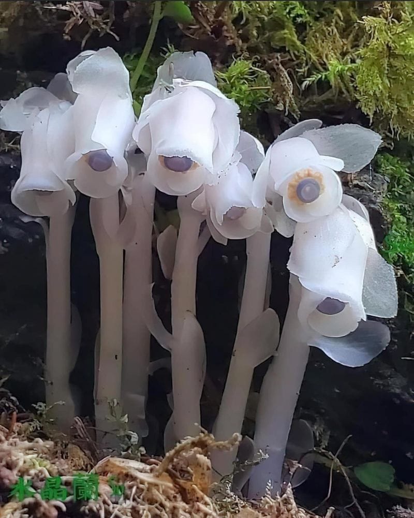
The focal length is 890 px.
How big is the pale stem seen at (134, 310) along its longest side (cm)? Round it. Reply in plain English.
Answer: That's around 6cm.
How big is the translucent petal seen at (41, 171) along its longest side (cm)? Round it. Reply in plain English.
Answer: Looks like 2cm.
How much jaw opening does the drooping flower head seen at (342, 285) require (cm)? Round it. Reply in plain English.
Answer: Close to 2cm.
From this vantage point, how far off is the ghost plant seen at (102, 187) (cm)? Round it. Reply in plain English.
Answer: Estimated at 17cm.
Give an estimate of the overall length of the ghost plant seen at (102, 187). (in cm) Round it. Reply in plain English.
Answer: I make the ghost plant seen at (102, 187) about 8cm.
